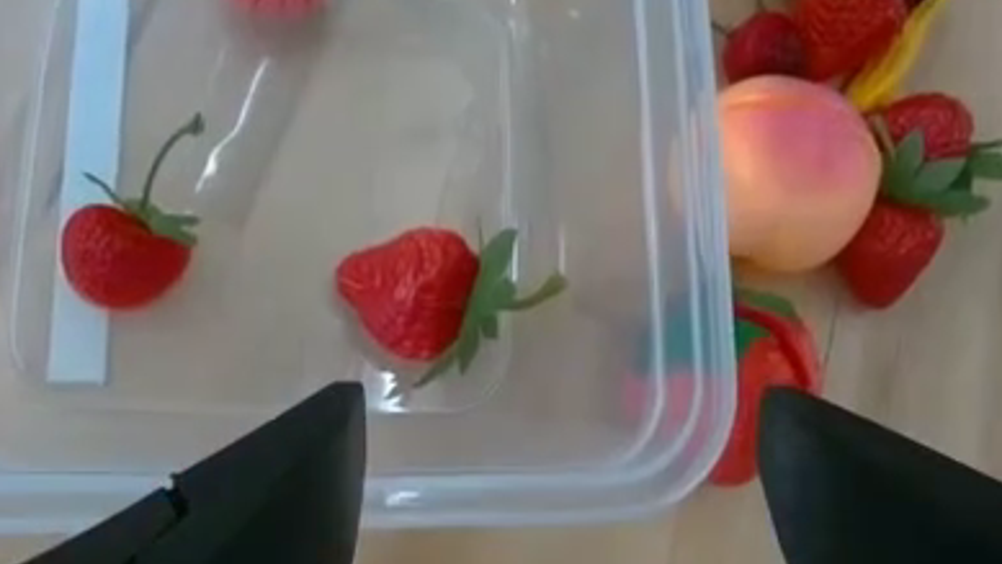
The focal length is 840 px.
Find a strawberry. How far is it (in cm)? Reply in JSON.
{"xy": [426, 289], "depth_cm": 19.1}
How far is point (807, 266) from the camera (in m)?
0.22
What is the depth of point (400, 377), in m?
0.21
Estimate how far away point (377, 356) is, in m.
0.21
